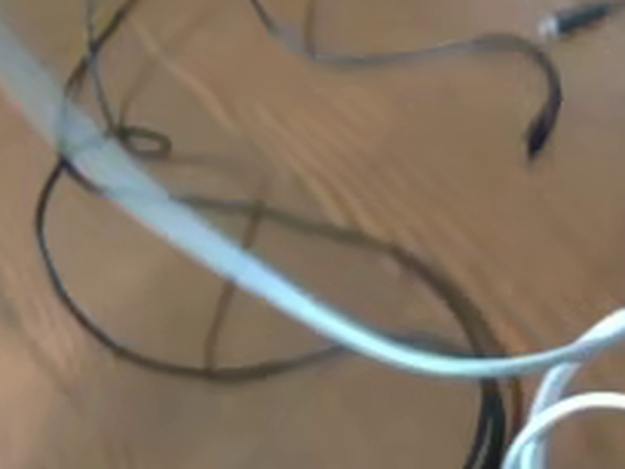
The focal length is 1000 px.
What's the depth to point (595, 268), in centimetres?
Roughly 48.6 cm.
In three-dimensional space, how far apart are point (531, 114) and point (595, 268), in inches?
Roughly 5.5 in.
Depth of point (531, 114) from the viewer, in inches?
Roughly 23.4 in.
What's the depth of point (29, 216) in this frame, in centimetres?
Roughly 78.1 cm.
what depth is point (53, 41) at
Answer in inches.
Roughly 37.8 in.
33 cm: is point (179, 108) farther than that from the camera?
Yes.
